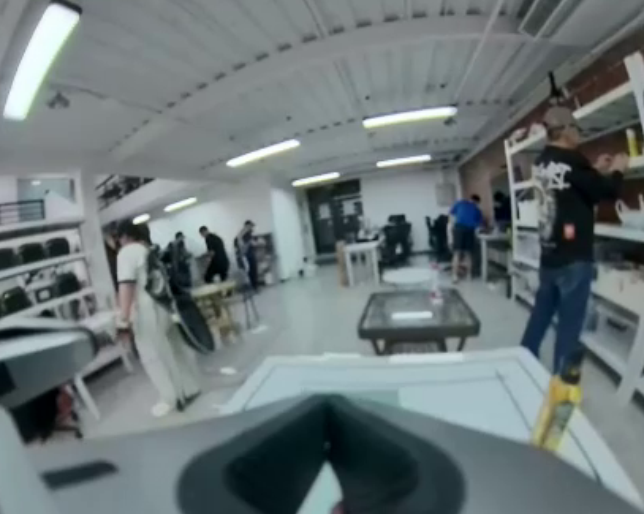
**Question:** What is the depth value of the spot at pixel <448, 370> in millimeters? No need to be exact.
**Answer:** 542 mm.

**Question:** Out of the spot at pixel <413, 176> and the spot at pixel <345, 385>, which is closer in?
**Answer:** The spot at pixel <345, 385>.

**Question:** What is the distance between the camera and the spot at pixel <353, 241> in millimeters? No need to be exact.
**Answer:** 5245 mm.

